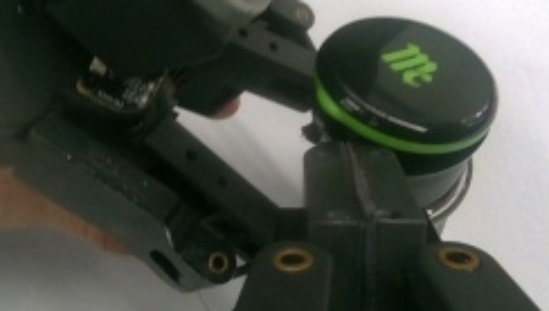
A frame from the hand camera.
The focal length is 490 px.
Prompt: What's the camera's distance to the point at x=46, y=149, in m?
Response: It's about 0.082 m away.

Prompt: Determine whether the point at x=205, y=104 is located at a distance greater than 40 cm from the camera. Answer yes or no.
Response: No

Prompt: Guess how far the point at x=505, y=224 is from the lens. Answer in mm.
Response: Estimated at 197 mm.

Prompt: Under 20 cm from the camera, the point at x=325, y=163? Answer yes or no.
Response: Yes

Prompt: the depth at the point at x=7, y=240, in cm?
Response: About 22.4 cm from the camera.

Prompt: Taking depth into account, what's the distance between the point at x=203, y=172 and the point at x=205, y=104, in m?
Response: ~0.074 m

